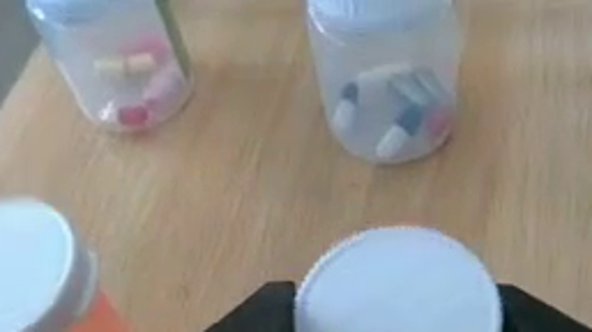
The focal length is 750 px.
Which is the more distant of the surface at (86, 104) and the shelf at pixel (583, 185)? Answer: surface at (86, 104)
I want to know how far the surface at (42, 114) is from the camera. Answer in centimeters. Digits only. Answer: 22.0
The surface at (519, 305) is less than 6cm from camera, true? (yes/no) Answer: no
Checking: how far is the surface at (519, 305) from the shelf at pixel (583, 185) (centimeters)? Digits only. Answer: 8.6
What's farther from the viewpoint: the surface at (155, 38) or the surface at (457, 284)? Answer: surface at (155, 38)
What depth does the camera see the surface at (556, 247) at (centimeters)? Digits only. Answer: 16.0
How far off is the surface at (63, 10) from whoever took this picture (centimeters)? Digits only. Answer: 17.7
